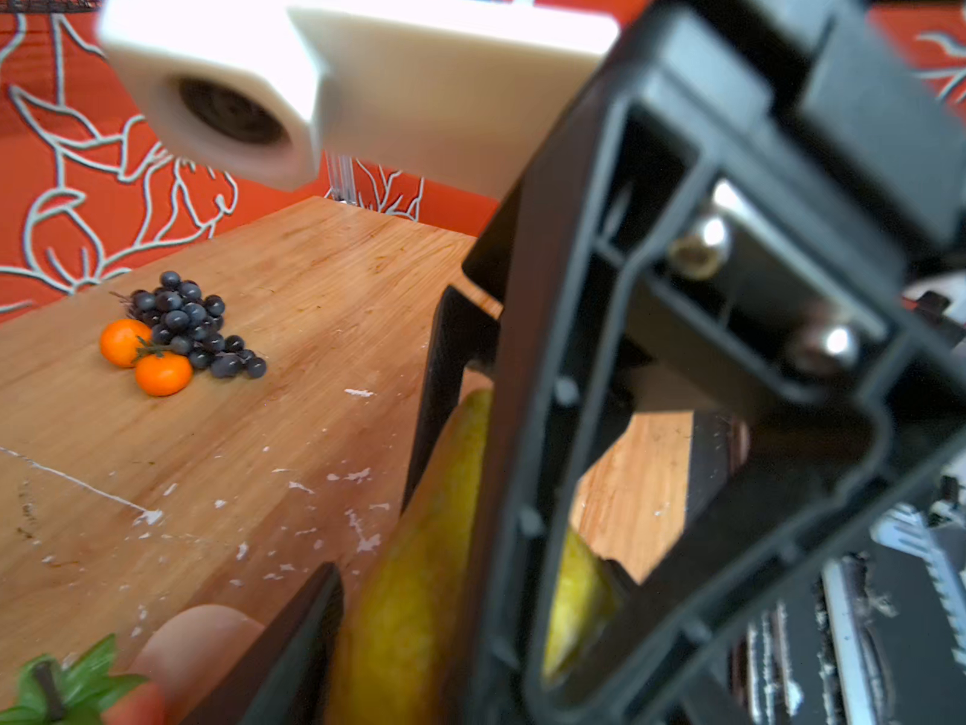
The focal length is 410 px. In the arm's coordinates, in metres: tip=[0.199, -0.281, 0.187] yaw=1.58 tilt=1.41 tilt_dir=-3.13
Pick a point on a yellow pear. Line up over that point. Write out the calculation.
Yellow pear: at (394, 640)
Where the gripper would land: (463, 583)
Offset right in the image ≈ -0.011 m
Offset up in the image ≈ -0.020 m
Image right, in the arm's axes = (cos(yaw), sin(yaw)) = (cos(1.58), sin(1.58)) = (-0.009, 1.000)
Image up, in the arm's axes = (-sin(yaw), cos(yaw)) = (-1.000, -0.009)
Move = offset right · image right + offset up · image up = -0.011 · (-0.009, 1.000) + (-0.020) · (-1.000, -0.009) = (0.020, -0.011) m
Target = tip + move = (0.199, -0.281) + (0.020, -0.011) = (0.219, -0.292) m
Distance to move = √(0.020² + (-0.011)²) = 0.023 m
Already lined up (within 0.02 m)? 0.023 ≥ 0.02, so no
